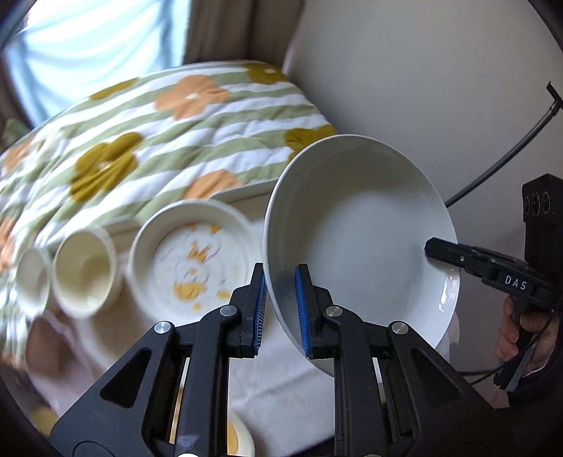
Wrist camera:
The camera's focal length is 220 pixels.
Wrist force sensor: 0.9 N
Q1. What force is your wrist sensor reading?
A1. My wrist force sensor reads 0.9 N.

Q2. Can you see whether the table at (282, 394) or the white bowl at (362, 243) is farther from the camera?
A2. the table

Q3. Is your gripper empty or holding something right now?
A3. My gripper is holding a round dish by its rim.

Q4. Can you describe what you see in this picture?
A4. A black gripper holds a plain white round dish above a table with other bowls and cups, with a patterned bedspread behind and a person's hand at the right edge.

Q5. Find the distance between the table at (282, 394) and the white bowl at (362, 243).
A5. approximately 22.1 cm

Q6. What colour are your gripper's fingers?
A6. My gripper's fingers are black.

